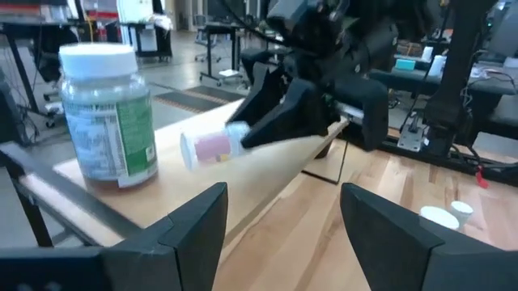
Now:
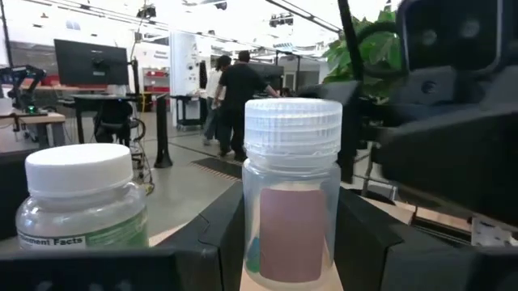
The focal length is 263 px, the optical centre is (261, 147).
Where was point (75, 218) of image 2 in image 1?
[103, 93]
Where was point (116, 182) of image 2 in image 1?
[126, 71]
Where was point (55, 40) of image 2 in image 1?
out of view
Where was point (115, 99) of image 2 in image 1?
[55, 26]
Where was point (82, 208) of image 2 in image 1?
[106, 87]
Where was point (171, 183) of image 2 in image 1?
hidden
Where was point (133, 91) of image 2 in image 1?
[75, 16]
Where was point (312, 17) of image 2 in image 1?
out of view
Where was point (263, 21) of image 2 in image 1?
out of view
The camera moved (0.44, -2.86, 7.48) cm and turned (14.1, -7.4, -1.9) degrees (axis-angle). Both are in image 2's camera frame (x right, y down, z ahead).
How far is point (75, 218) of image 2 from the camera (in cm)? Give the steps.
In image 1: (103, 93)
Lens distortion: small
Corrected for the turn = (103, 93) rotated by (-14.1, 7.4, 1.9) degrees = (150, 156)
Shift in x = 150 − 75 = 75 px
Pixels from centre = 150 − 261 = -111 px
Depth = (focal length × move right − pixels from centre × move ahead) / shift = (263 × 0.44 − (-111) × 7.48) / 75 = (115.72 − (-830.28)) / 75 = 946 / 75 = 12.6 cm
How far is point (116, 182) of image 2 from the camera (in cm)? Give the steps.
In image 1: (126, 71)
Lens distortion: small
Corrected for the turn = (126, 71) rotated by (-14.1, 7.4, 1.9) degrees = (172, 137)
Shift in x = 172 − 116 = 56 px
Pixels from centre = 172 − 261 = -89 px
Depth = (focal length × move right − pixels from centre × move ahead) / shift = (263 × 0.44 − (-89) × 7.48) / 56 = (115.72 − (-665.72)) / 56 = 781.44 / 56 = 14.0 cm
